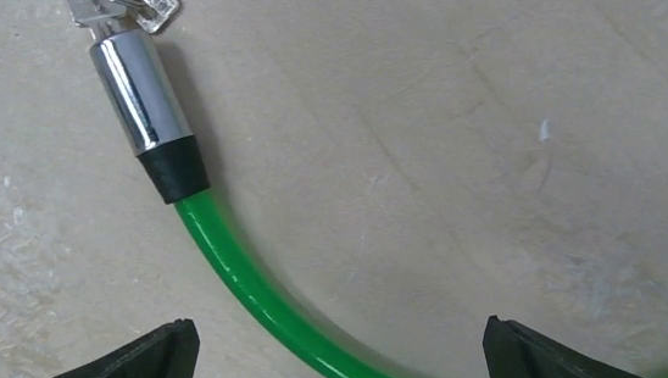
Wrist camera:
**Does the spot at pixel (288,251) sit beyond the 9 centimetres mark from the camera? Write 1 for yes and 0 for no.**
1

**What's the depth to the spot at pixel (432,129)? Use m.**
0.196 metres

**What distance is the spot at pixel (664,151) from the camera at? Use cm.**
19.3 centimetres

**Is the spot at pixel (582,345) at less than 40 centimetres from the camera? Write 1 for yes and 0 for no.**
1

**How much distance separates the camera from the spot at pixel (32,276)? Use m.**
0.207 metres

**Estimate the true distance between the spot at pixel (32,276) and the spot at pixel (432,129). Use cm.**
16.4 centimetres

